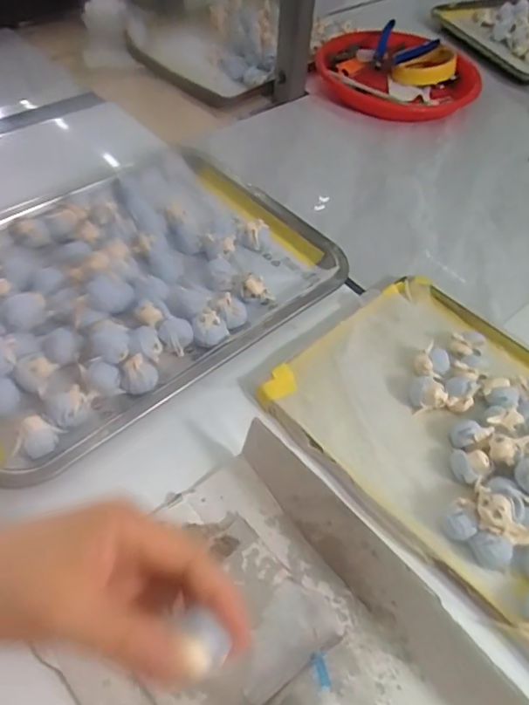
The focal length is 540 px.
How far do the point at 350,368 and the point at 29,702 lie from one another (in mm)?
304

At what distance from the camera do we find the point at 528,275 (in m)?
0.548

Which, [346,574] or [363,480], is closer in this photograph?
[346,574]

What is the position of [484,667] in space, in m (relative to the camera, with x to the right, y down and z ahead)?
(0.114, 0.163, 0.282)

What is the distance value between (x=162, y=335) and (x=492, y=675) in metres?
0.307

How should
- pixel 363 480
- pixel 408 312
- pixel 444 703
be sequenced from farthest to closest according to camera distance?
pixel 408 312
pixel 363 480
pixel 444 703

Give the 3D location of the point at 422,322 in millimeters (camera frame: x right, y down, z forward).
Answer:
(141, -27, 485)

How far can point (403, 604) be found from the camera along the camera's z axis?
30.9 cm

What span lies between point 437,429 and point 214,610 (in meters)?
0.246

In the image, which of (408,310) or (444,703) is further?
(408,310)

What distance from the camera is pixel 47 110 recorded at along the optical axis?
671 millimetres

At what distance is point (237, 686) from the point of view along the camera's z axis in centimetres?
29.8

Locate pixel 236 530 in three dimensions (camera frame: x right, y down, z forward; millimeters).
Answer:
(-18, 114, 349)

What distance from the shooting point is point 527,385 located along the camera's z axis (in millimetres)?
425

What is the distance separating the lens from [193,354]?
44.3cm

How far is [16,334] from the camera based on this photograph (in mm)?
411

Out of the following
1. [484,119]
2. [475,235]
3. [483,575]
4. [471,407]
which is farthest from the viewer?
[484,119]

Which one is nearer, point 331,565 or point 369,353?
point 331,565

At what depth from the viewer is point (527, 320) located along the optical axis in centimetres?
51.0

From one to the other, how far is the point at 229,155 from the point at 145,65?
20.2cm

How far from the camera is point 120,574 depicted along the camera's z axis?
0.236 m

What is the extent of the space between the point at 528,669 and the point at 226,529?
194mm

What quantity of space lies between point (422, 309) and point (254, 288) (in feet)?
0.504
